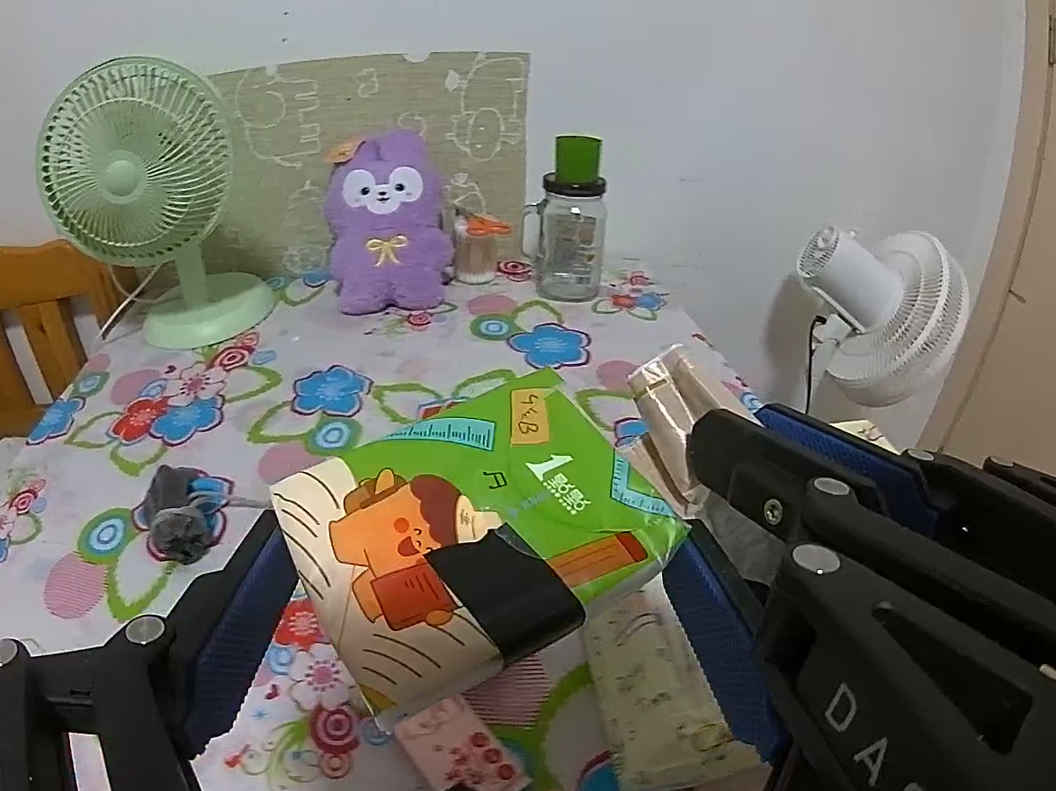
If the green pack at <455, 544> and the purple plush toy at <380, 207> were each packed in a box cut exactly to size, which box would the green pack at <455, 544> go into, the bigger box or the smaller box? The smaller box
To get the purple plush toy at <380, 207> sharp after focusing on the green pack at <455, 544>, would the focus have to move farther out? Yes
If a flashlight at the green pack at <455, 544> were aimed straight at the green desk fan at <136, 142>, which way across the photo would its beam point, right or left? Left
Which horizontal direction in the image must a gripper holding the purple plush toy at <380, 207> go to deliver it to the green desk fan at <136, 142>, left or right? Left
Would the green desk fan at <136, 142> need a longer hook than the purple plush toy at <380, 207> to pull it in to the camera? No
Would the purple plush toy at <380, 207> slide through a gap that the green pack at <455, 544> only barely fits through? No
